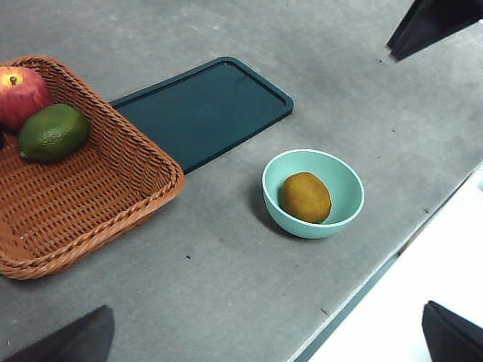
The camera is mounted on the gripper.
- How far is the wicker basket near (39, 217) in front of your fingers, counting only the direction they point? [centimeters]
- 31 cm.
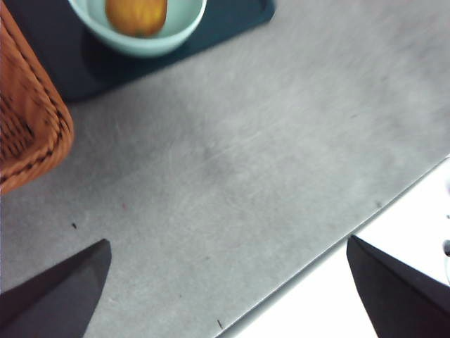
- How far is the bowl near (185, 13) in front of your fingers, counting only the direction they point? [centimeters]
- 24 cm.
